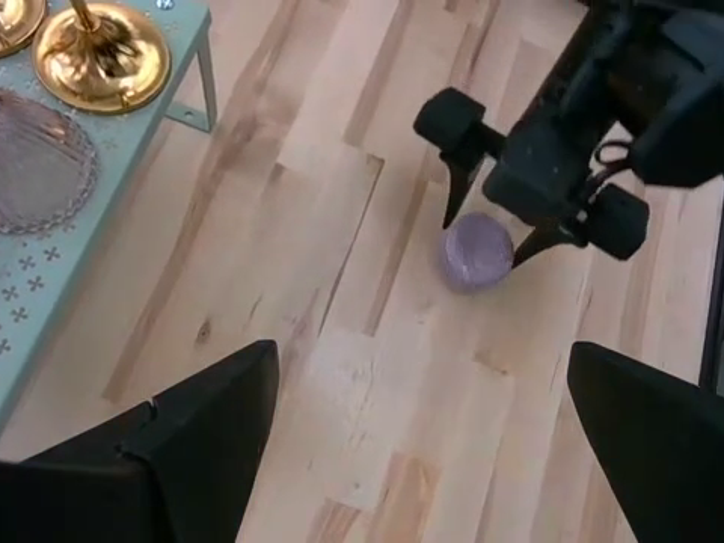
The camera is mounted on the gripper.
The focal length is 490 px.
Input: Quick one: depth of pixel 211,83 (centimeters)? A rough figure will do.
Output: Approximately 37 centimeters
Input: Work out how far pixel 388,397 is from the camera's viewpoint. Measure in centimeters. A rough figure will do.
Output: Approximately 40 centimeters
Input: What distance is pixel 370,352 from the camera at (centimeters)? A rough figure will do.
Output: Approximately 41 centimeters
